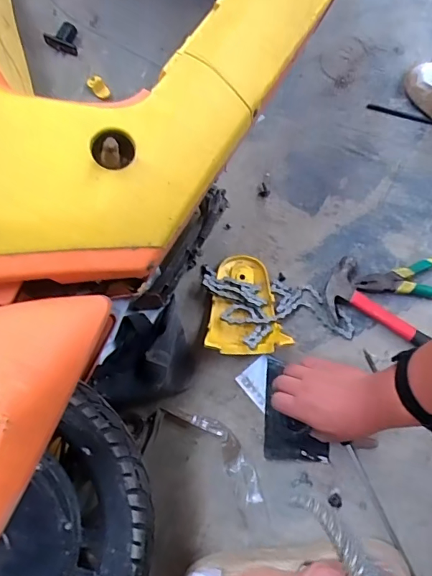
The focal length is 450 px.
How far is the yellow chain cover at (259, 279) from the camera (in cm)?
65.9
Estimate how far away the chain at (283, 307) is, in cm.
66.1
